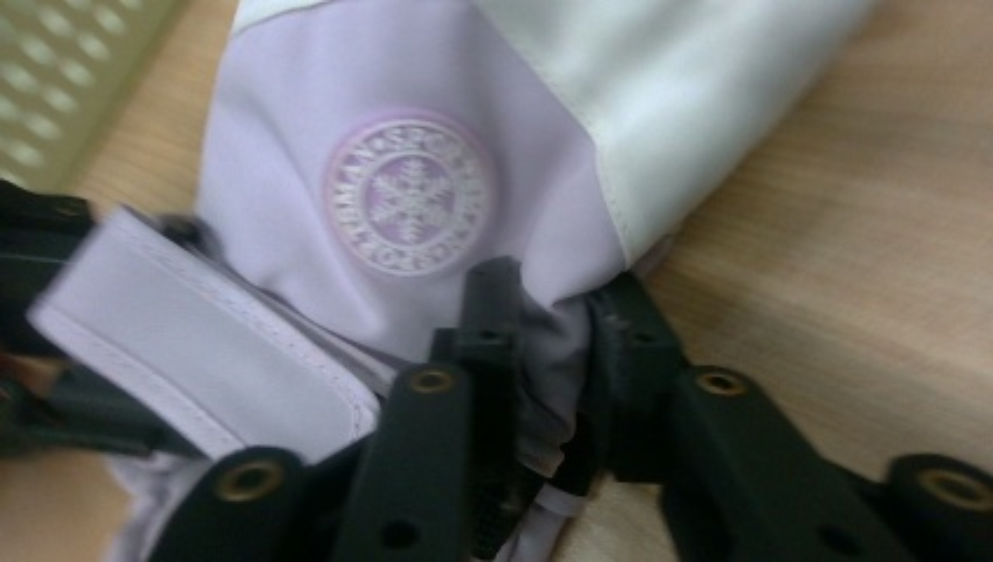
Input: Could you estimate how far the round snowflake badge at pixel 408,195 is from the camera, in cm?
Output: 9 cm, roughly.
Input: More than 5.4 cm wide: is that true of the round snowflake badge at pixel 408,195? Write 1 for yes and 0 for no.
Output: 0
